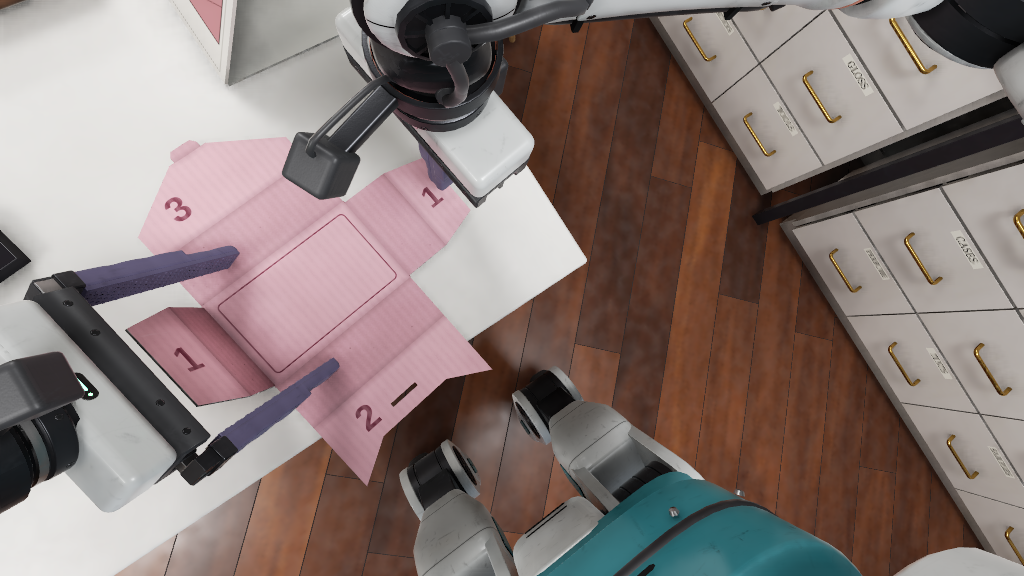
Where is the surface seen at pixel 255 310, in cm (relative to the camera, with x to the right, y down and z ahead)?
(-24.4, 2.1, 40.4)

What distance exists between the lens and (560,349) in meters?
1.326

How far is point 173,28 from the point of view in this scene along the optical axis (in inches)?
16.49

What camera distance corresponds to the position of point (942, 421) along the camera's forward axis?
1.356 meters

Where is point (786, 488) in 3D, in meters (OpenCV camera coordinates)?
(0.921, 0.673, 1.424)

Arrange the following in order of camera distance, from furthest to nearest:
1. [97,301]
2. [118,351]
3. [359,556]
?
[359,556] → [97,301] → [118,351]

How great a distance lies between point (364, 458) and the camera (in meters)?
0.408

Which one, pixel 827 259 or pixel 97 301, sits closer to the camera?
pixel 97 301

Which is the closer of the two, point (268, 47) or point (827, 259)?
point (268, 47)

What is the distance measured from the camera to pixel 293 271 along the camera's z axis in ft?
1.359

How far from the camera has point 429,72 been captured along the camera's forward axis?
0.187 m

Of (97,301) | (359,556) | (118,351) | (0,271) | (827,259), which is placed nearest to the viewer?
(118,351)

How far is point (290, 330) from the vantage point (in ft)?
1.339

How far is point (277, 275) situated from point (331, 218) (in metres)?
0.075

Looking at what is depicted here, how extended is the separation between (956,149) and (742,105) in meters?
0.550

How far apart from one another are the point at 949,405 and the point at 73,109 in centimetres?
204.6

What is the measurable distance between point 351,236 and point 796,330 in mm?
1595

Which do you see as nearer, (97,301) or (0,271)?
(97,301)

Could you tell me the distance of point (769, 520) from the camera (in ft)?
0.884

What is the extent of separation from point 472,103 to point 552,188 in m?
1.196

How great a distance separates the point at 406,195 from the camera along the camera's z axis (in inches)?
17.46

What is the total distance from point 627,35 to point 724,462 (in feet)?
4.898

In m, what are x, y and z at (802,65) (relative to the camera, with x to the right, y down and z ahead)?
(0.774, -0.593, 1.132)
